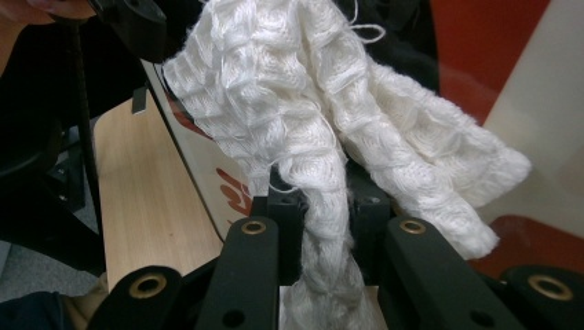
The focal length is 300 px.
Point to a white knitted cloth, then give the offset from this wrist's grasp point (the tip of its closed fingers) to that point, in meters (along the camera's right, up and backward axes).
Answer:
(324, 138), offset (0.000, 0.014, 0.030)

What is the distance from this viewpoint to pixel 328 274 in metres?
0.078

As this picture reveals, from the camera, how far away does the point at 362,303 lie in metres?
0.081

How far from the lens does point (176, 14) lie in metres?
0.118

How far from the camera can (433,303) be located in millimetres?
51

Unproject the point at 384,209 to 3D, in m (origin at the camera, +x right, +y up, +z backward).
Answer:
(0.024, -0.012, -0.077)

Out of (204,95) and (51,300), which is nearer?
(204,95)

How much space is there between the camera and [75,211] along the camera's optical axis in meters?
1.190

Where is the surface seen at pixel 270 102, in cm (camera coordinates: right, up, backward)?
(-0.5, 1.7, -8.0)

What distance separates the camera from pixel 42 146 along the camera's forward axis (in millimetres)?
275

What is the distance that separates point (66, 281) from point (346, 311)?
4.337 feet

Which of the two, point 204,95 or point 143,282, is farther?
point 204,95

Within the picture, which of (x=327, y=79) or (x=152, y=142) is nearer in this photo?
(x=327, y=79)

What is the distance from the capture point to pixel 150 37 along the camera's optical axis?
111mm

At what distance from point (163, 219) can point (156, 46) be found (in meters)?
0.250

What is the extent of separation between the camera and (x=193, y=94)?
0.319 feet

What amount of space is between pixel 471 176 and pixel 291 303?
0.201 ft

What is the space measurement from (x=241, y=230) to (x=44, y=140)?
307 millimetres
